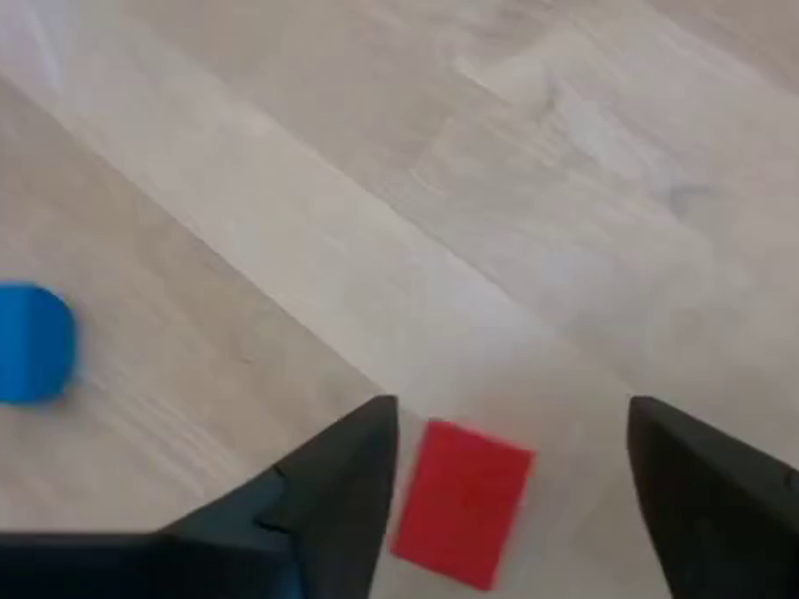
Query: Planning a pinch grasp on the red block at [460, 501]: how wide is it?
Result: 2.9 cm
